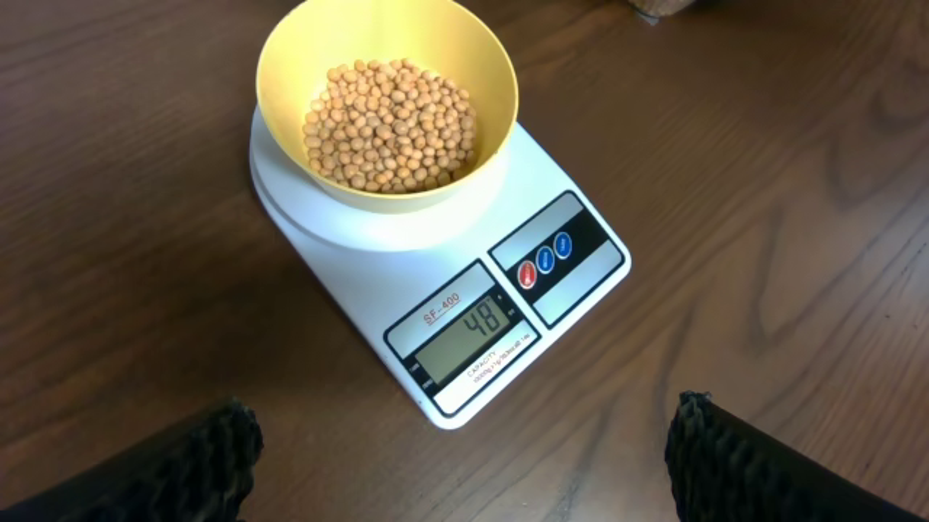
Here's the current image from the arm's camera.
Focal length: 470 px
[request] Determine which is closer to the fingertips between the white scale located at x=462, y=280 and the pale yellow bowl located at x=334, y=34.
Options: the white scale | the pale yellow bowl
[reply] the white scale
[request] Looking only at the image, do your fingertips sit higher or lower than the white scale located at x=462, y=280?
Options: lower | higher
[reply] lower
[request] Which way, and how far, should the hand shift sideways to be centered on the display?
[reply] Right by 0.008 meters
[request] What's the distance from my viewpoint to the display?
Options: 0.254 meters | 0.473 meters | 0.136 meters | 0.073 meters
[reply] 0.254 meters
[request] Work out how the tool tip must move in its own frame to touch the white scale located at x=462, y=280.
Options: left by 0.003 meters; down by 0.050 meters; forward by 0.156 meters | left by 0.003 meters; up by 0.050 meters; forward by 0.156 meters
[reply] left by 0.003 meters; down by 0.050 meters; forward by 0.156 meters
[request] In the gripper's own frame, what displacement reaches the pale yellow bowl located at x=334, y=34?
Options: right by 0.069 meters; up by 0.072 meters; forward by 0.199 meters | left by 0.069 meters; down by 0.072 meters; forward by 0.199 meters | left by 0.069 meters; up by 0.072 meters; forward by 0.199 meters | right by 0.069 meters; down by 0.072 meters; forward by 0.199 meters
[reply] left by 0.069 meters; up by 0.072 meters; forward by 0.199 meters
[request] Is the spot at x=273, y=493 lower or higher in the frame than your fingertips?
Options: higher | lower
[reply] lower
